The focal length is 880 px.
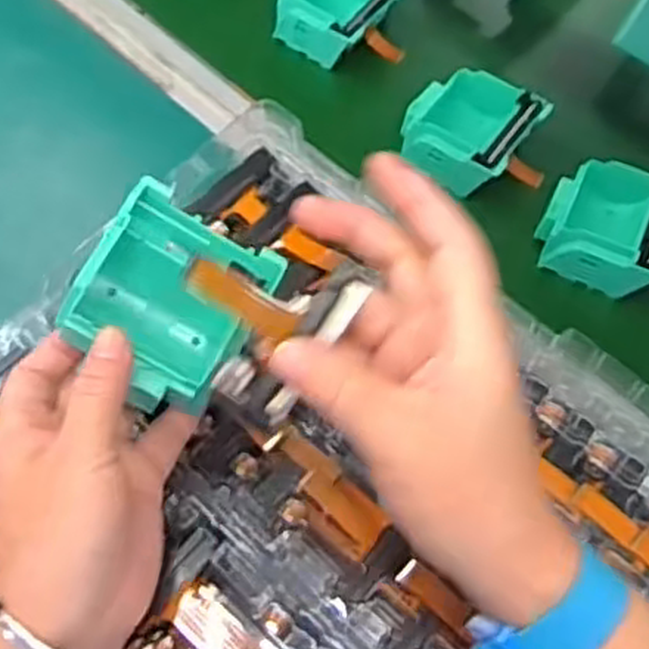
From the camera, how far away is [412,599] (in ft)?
1.326

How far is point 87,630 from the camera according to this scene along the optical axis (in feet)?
1.047

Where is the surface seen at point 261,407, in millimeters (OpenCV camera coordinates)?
(-22, 30, 317)

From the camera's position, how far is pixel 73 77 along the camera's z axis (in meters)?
0.652

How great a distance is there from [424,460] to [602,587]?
0.248 feet

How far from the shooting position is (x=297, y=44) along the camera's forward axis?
2.138 ft

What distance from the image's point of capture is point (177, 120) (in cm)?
62.5

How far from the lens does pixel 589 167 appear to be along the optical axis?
1.846 feet

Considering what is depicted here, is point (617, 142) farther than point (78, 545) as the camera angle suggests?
Yes

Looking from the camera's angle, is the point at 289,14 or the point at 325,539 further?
the point at 289,14

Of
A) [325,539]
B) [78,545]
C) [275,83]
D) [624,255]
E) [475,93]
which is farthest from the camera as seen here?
[275,83]

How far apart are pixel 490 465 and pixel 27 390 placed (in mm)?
196

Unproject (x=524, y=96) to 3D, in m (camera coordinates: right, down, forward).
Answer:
(0.134, -0.152, 0.585)

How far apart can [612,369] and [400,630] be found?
164mm

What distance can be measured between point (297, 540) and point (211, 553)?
4.1 cm

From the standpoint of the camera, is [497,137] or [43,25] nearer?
[497,137]

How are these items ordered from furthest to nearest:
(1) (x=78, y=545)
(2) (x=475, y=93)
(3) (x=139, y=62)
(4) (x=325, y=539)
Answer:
(3) (x=139, y=62), (2) (x=475, y=93), (4) (x=325, y=539), (1) (x=78, y=545)

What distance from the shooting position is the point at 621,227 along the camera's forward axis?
0.559m

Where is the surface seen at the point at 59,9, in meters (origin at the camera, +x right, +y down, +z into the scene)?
(-0.201, -0.239, 0.673)

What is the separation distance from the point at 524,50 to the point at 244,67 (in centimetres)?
22.8

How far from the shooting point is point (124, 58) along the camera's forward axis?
0.651 m

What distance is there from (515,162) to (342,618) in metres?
0.333

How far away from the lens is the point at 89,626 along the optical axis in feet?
1.047
